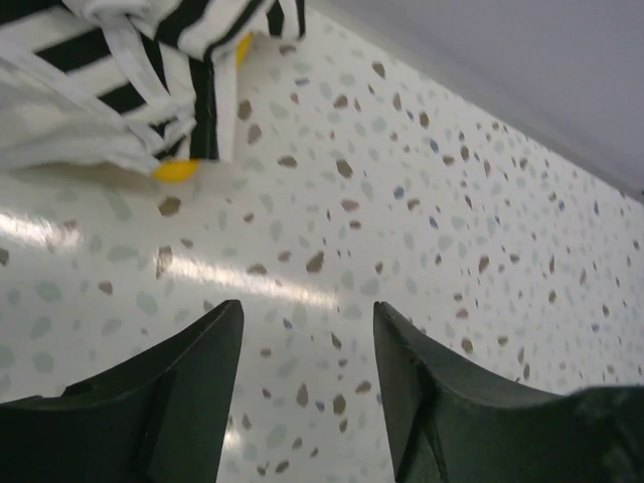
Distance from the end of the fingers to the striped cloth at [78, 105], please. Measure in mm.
220 millimetres.
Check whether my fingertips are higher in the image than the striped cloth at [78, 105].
No.
